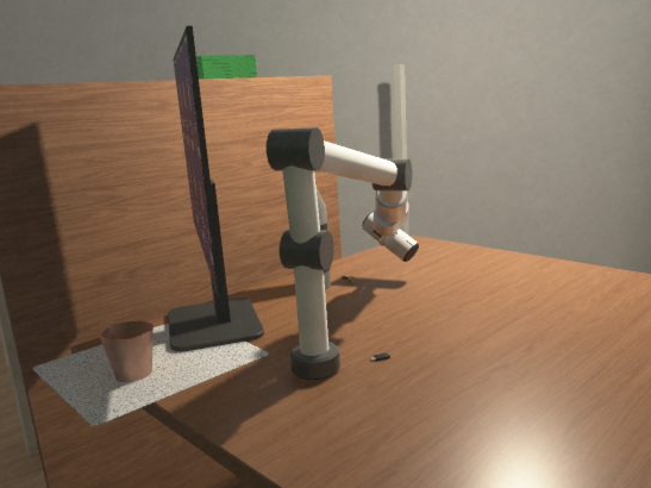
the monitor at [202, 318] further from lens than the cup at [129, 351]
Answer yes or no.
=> Yes
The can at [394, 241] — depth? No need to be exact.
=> 1.3 metres
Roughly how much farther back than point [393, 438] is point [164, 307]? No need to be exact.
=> 0.8 metres
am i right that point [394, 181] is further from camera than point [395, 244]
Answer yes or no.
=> No
